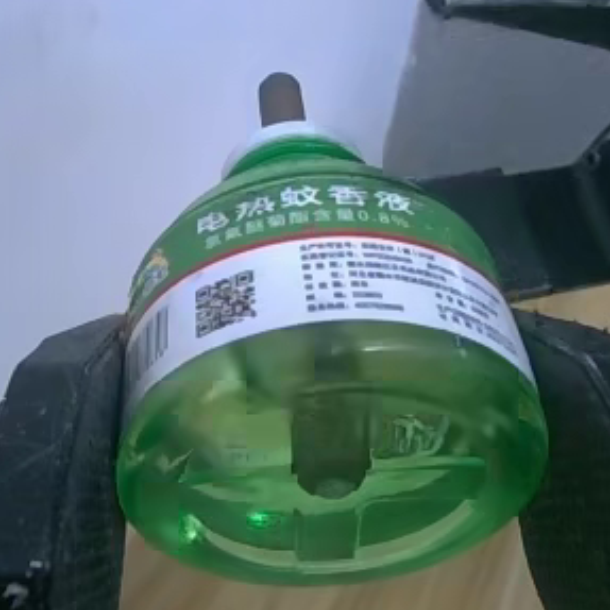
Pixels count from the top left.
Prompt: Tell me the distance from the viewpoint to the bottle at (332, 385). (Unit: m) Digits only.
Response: 0.072

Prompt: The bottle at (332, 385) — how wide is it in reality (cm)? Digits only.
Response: 4.6

